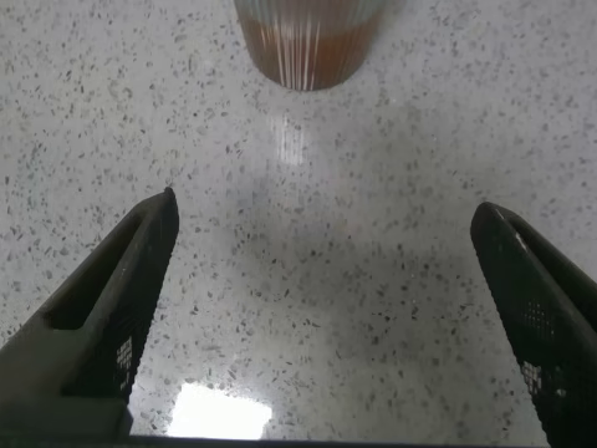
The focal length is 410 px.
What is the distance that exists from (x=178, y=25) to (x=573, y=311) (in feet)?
0.789

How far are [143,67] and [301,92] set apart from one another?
92 mm

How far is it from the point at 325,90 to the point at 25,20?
18.4cm

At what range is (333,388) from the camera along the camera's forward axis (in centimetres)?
19.9

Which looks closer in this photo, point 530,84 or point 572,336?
point 572,336

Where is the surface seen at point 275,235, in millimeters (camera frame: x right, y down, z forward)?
(-12, 6, 213)

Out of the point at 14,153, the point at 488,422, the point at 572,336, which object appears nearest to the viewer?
the point at 572,336

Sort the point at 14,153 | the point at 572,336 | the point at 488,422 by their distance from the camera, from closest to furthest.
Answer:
1. the point at 572,336
2. the point at 488,422
3. the point at 14,153

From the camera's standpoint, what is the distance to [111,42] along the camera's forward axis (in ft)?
0.766

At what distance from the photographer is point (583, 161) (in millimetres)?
224

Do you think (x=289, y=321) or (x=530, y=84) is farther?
(x=530, y=84)

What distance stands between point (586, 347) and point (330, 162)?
0.526 feet

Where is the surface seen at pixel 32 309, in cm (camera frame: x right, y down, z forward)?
(-13.8, 4.4, 20.4)

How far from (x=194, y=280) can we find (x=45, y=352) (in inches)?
5.46

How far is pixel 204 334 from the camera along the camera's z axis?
0.666 ft

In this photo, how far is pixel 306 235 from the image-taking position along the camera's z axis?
214 mm

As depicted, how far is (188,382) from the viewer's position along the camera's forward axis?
0.198 metres

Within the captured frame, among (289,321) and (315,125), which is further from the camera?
(315,125)

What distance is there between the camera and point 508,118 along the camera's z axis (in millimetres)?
228

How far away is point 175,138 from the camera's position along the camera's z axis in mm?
223

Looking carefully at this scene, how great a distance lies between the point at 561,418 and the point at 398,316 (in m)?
0.126

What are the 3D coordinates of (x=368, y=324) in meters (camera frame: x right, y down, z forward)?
(0.036, 0.051, 0.205)

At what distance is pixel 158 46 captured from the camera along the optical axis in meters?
0.233
